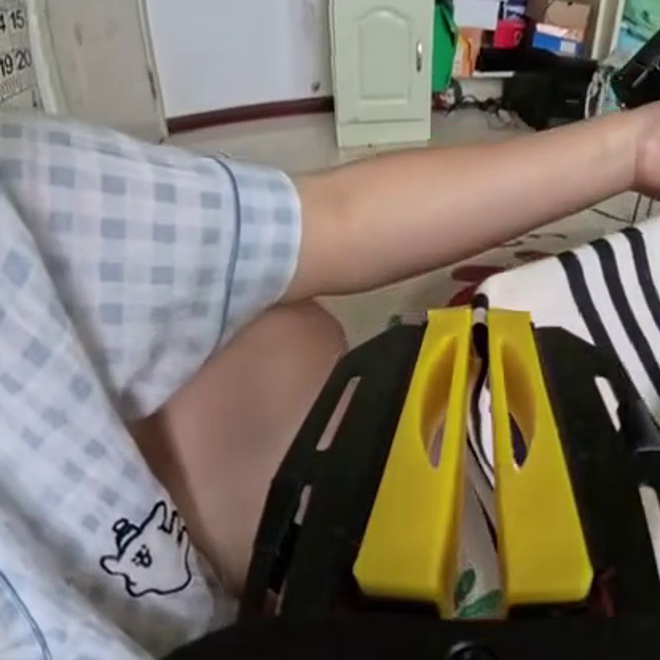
### What distance is point (201, 461) from the camera at? [feet]
0.9

### What's the depth of point (410, 39) in this frame? [feet]
5.0

### Straight-line distance, point (491, 8) to point (428, 13)? [feet]
1.4

### If I'm looking through this camera, how far away is point (428, 13)? [feet]
4.8

